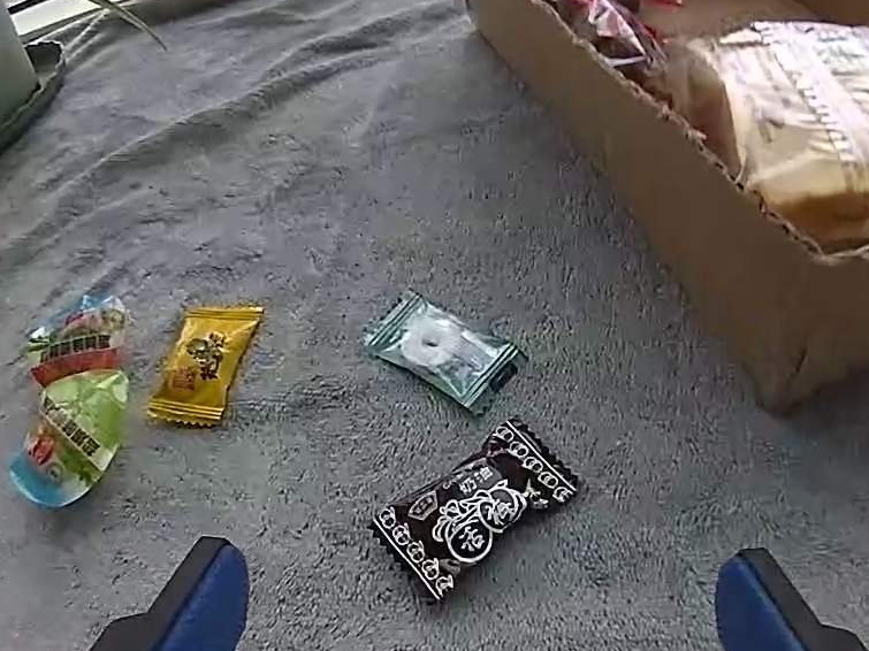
<question>Is the teal mint small enough across to fit between gripper fingers set to 0.05 m? Return a boolean.</question>
<answer>true</answer>
<question>The bread bag at 843,128 is fixed in place; which horizontal direction should the yellow candy at 201,365 be shifted to reach it?</question>
<answer>right</answer>
<question>Does the cardboard box at 759,281 have to shift right or left so it's in the horizontal middle of the photo?</question>
<answer>left</answer>
<question>Getting the teal mint to the bread bag at 843,128 means moving it which way on screen, right or left?</question>
<answer>right</answer>
<question>To land on the black candy at 475,507, should the teal mint move up or down on screen?</question>
<answer>down</answer>
<question>in this photo, which way does the cardboard box at 759,281 have to slide to end up at the black candy at 475,507: right or left?</question>
<answer>left</answer>
<question>To land on the black candy at 475,507, should the yellow candy at 201,365 move up or down on screen?</question>
<answer>down</answer>
